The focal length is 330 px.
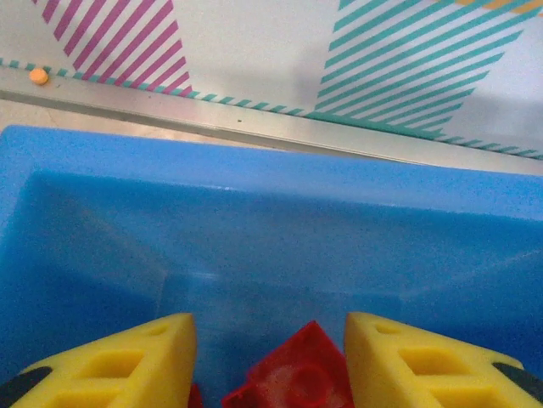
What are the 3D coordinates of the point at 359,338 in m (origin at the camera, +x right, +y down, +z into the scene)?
(0.022, 0.032, 0.080)

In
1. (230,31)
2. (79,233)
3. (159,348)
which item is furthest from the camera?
(230,31)

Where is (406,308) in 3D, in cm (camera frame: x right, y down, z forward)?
(6.9, 5.1, 16.4)

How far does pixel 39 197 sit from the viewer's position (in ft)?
0.250

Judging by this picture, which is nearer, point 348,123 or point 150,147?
point 150,147

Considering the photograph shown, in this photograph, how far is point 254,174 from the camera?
2.93 inches

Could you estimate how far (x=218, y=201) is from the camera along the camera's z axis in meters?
0.080

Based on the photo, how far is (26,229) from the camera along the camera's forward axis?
7.4 centimetres

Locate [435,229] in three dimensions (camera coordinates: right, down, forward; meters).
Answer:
(0.041, 0.006, 0.081)

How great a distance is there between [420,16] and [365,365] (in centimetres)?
15.9

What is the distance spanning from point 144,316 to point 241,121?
0.478 ft

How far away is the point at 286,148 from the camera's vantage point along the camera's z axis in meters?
0.234

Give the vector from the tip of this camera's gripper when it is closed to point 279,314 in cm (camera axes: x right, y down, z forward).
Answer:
(0.6, 1.9, 7.2)

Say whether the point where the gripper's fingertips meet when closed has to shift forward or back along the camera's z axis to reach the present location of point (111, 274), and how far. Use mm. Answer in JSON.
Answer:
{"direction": "forward", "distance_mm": 22}

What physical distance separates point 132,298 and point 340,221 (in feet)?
0.311

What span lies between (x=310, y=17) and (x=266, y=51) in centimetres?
3.4

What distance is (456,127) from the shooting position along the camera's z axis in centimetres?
21.9

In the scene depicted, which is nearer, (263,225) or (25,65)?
(263,225)

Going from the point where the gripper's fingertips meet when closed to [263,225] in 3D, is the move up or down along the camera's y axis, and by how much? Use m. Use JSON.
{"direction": "up", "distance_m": 0.029}

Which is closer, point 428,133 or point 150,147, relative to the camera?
point 150,147

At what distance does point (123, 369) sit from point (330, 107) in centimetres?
19.9

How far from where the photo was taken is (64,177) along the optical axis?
0.076 m

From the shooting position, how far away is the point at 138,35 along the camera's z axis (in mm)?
200

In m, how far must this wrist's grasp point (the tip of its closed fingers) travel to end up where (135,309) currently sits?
0.073

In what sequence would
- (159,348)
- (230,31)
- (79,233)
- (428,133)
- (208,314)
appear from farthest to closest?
(428,133), (230,31), (208,314), (79,233), (159,348)

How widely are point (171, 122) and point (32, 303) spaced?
0.172 meters

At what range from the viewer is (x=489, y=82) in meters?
0.183
